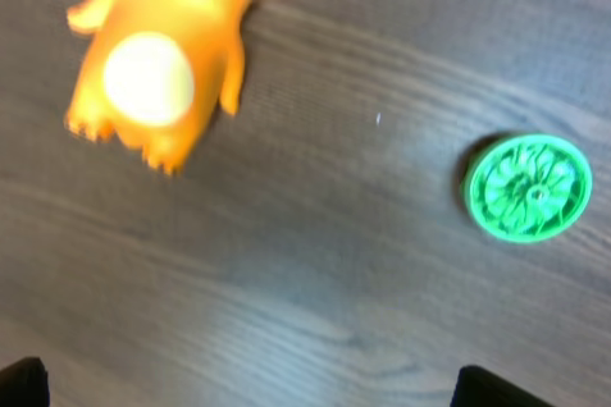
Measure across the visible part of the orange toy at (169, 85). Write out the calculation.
Real size ≈ 8.0 cm
Edges: (77, 83), (239, 87)
Size in the image = sqrt((239 - 77)^2 + (87 - 83)^2) = 162 px
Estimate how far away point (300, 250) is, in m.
0.254
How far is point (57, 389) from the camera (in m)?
0.340
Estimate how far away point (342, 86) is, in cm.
22.5
